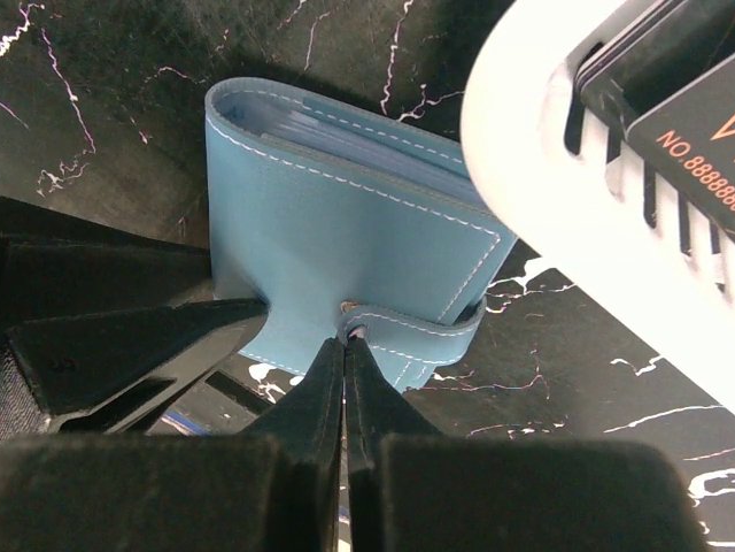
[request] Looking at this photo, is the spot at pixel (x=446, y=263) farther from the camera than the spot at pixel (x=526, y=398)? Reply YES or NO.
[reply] NO.
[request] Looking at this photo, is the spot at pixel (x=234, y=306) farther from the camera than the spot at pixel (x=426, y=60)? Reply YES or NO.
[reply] YES.
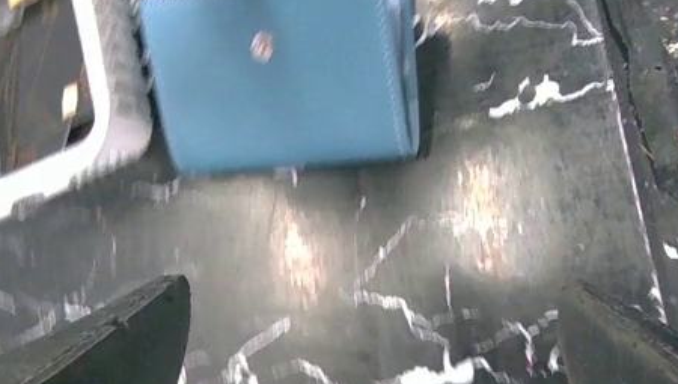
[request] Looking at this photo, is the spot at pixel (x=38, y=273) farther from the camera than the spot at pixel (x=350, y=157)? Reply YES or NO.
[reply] YES.
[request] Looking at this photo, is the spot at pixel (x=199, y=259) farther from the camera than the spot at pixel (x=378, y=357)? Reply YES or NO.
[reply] YES.
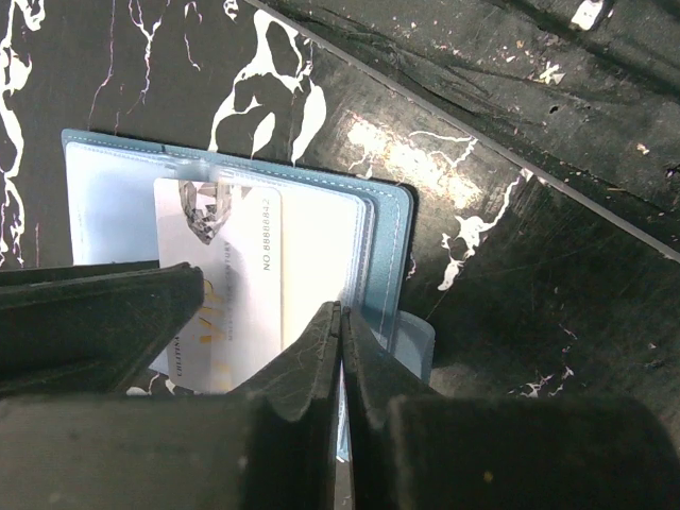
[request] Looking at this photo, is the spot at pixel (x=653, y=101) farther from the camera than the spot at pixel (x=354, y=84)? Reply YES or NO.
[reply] NO.
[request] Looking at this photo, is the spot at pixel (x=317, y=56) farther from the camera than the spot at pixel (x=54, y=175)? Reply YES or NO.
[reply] NO.
